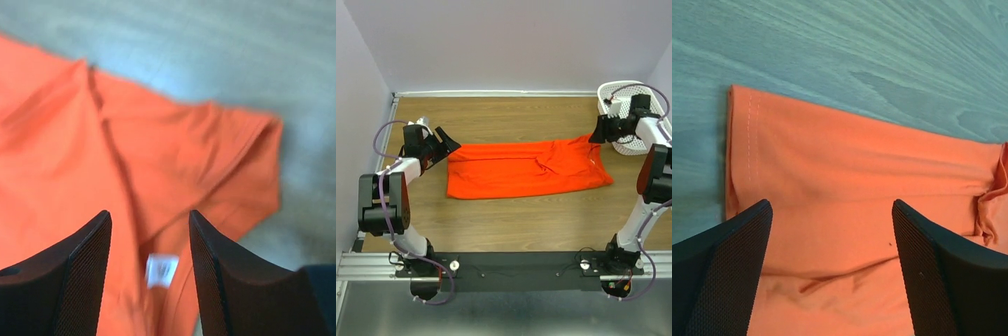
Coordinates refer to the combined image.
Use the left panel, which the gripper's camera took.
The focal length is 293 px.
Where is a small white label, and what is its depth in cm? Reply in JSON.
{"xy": [161, 269], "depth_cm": 23.4}
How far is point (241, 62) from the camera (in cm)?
20.0
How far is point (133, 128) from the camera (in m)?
0.223
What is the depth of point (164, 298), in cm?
23.6
